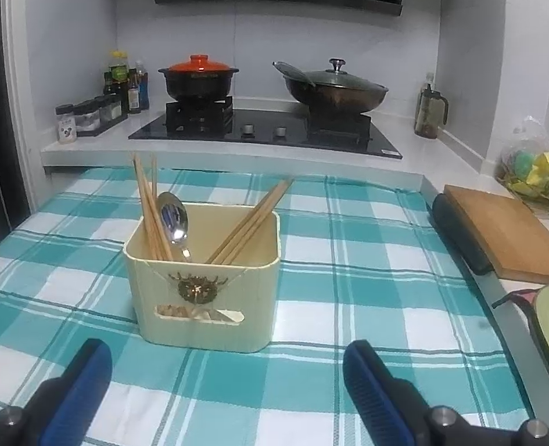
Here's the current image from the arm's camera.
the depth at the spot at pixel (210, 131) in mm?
roughly 993 mm
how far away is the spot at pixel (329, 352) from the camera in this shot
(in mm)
roughly 406 mm
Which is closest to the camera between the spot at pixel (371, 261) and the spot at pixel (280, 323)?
the spot at pixel (280, 323)
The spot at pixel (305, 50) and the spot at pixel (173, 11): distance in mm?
roughly 531 mm
